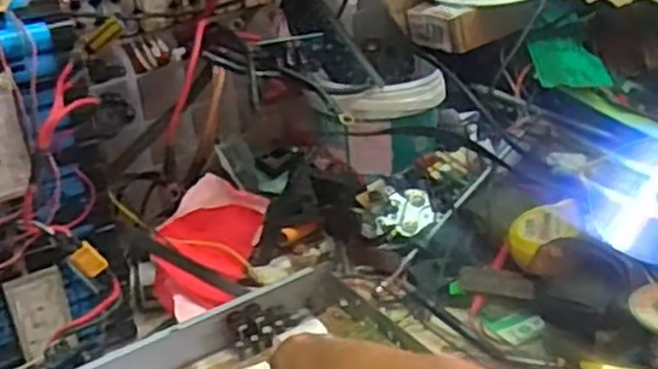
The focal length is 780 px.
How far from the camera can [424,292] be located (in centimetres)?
67.2

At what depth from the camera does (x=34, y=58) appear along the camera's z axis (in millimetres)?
512

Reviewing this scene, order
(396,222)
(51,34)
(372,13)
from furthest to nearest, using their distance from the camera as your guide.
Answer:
(372,13) > (396,222) > (51,34)

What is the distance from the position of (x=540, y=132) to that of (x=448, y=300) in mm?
224

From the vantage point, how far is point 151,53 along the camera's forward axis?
2.433ft

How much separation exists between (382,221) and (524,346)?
17.3 cm

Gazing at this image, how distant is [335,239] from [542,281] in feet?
0.788

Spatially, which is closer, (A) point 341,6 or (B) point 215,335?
(B) point 215,335

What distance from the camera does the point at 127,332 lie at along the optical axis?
0.662m

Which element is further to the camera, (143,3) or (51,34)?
(143,3)

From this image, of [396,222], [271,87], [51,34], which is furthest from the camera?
[271,87]

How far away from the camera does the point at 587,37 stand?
0.877 metres

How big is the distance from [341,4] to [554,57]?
23.5cm

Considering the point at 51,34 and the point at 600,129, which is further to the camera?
the point at 600,129

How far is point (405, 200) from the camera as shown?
2.383ft

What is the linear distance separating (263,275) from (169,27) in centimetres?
25.6

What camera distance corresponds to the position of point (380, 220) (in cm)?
71.9

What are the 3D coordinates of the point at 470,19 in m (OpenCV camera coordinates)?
(0.148, -0.172, 0.799)

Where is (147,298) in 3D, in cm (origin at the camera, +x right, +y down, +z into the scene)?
(-15.6, 9.9, 69.0)

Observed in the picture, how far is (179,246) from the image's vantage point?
0.709 m

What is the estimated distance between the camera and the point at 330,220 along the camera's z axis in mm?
773

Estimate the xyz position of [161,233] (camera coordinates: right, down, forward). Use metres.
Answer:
(-0.148, 0.043, 0.704)

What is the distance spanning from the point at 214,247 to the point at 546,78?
363 mm
